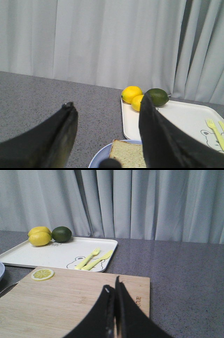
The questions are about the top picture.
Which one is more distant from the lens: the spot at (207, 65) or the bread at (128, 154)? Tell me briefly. The spot at (207, 65) is further away.
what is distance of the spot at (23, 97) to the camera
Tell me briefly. Estimated at 0.583 meters.
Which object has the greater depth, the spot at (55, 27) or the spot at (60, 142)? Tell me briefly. The spot at (55, 27) is deeper.
